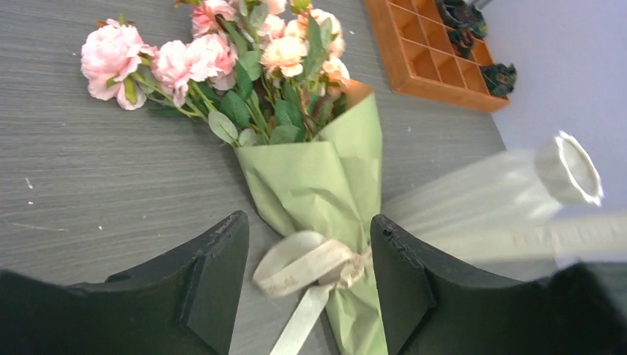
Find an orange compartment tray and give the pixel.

x=432, y=58

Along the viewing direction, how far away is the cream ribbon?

Approximately 29.5 cm

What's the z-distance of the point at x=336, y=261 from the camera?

Approximately 29.4 cm

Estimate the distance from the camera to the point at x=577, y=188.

Approximately 26.8 cm

